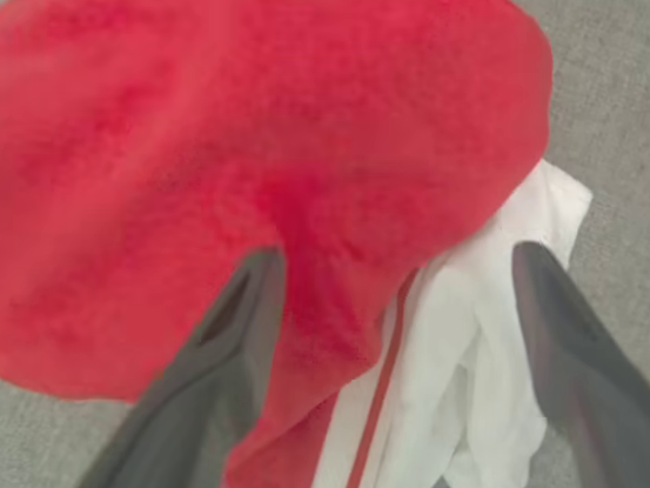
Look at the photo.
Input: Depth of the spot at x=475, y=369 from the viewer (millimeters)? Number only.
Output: 159
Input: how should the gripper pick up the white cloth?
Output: Pinch a raised fold of the white cloth away from the red fabric, then lift slowly so the two don't come up together.
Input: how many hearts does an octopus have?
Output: Three hearts
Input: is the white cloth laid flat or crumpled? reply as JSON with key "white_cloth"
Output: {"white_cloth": "crumpled"}
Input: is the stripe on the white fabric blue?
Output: No, the stripe on the white fabric is red.
